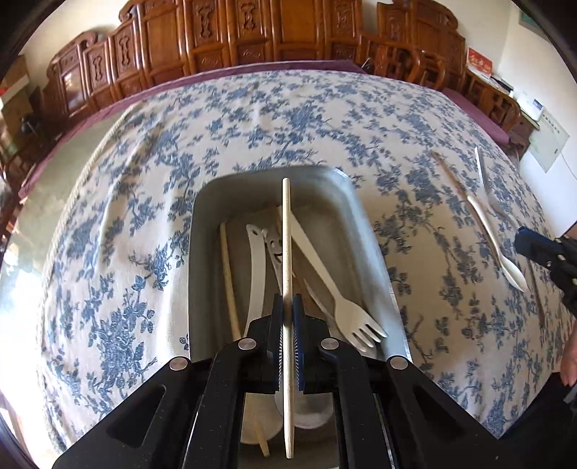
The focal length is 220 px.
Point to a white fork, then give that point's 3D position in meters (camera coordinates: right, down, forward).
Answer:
(346,307), at (0.045, 0.048, 0.163)

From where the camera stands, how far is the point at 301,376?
0.07 metres

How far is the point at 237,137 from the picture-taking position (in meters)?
0.28

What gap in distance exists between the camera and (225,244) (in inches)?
7.43

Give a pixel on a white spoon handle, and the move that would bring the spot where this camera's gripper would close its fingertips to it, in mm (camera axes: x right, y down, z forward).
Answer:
(258, 267), offset (-24, -17, 46)

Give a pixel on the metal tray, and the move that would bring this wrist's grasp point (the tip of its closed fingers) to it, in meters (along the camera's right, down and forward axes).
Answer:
(202, 253), offset (-0.062, -0.029, 0.024)

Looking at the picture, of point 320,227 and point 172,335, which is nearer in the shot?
point 172,335

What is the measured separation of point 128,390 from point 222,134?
336 mm

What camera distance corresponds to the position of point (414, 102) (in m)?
0.39

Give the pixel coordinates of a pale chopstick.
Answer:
(287, 253)

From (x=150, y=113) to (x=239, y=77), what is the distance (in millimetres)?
236

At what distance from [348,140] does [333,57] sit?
1030mm

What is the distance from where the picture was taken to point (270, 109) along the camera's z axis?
1.066ft

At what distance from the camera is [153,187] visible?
23.8cm

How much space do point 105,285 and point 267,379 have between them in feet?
0.70

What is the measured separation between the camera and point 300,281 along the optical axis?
0.580ft

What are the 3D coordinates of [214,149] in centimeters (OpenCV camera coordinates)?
(-9.9, -12.8, 26.7)

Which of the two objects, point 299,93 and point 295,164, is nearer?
point 295,164

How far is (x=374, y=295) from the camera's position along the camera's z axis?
0.15 meters

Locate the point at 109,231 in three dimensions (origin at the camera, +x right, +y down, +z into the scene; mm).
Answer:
(-215, -17, 203)
